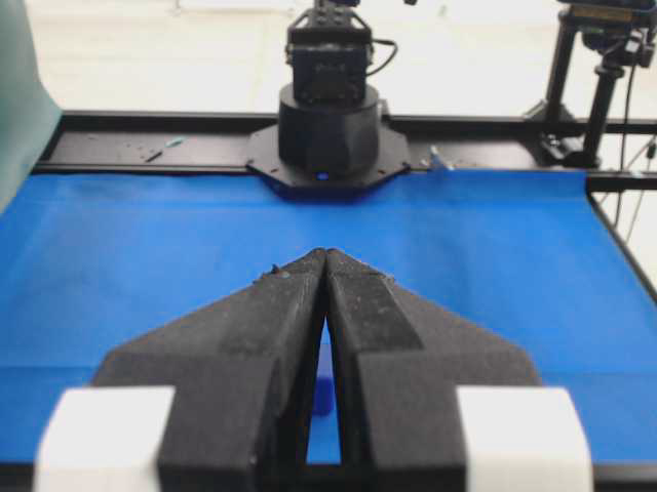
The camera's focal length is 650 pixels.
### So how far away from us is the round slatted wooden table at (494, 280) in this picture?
not in the image

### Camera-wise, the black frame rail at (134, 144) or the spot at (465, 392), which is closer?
the spot at (465, 392)

